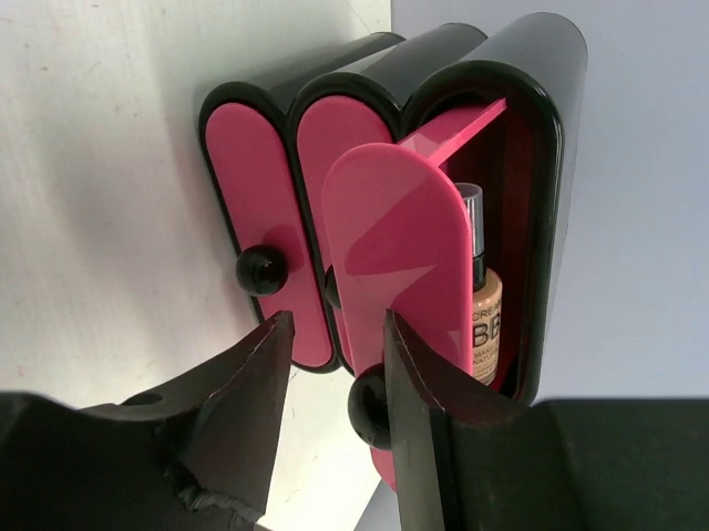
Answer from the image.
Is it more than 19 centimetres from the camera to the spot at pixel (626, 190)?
yes
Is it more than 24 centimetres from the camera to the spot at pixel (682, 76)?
yes
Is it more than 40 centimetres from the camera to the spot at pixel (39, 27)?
no
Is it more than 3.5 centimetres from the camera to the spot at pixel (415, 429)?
yes
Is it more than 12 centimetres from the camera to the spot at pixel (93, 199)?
yes
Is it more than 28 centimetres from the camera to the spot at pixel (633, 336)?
yes
